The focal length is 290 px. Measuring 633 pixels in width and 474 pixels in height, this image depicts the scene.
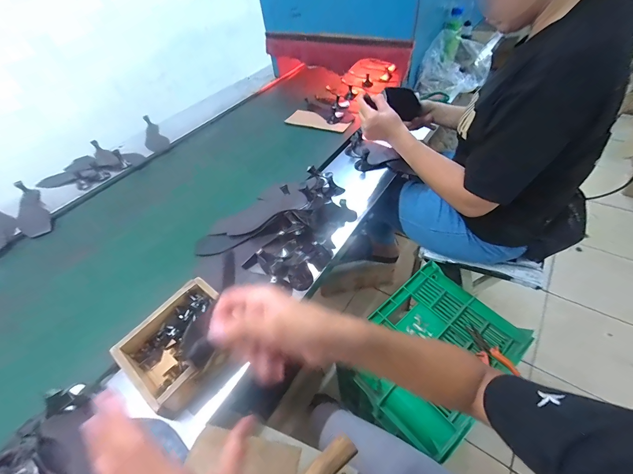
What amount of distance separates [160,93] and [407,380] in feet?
7.809

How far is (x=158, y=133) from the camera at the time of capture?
1.108m

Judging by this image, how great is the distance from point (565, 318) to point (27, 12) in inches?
126.87

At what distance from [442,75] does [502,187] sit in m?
0.608

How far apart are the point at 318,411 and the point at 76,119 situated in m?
2.191

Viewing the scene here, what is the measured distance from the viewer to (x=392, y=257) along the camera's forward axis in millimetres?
1282

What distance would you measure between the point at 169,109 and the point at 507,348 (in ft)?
7.824

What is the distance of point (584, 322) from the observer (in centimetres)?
125.0

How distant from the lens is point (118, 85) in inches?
74.79

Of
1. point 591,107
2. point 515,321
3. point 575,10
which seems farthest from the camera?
point 515,321

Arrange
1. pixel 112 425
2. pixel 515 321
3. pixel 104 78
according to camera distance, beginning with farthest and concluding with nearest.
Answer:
pixel 104 78, pixel 515 321, pixel 112 425

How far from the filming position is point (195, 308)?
53.3cm

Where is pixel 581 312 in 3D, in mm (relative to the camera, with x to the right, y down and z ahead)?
(1172, 333, 1277)

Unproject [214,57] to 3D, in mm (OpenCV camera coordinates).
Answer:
(-746, -1319, 2117)

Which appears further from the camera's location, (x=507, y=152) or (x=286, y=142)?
(x=286, y=142)

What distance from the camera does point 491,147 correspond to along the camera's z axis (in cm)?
62.4

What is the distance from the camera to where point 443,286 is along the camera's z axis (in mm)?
805

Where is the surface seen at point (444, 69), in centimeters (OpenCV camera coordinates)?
(47.9, -62.5, 107.5)

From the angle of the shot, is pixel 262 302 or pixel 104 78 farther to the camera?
pixel 104 78

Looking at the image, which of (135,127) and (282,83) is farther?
(135,127)

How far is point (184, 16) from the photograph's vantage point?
6.254 ft

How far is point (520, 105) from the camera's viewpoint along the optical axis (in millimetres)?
531

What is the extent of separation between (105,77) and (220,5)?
0.899 meters
